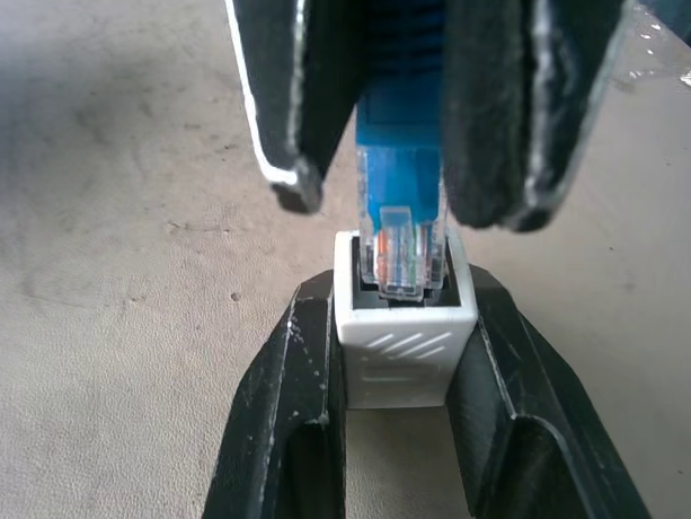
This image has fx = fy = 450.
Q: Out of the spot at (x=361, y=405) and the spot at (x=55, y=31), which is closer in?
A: The spot at (x=361, y=405)
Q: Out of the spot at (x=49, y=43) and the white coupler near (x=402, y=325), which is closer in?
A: The white coupler near (x=402, y=325)
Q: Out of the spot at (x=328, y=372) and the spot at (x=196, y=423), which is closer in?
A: The spot at (x=328, y=372)
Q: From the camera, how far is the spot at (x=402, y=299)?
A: 70 mm
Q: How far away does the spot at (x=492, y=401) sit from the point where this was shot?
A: 61 mm
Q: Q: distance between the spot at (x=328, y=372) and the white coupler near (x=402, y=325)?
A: 13 mm
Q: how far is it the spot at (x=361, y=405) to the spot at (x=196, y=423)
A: 33 mm
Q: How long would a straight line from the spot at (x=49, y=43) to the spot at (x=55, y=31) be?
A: 10 mm
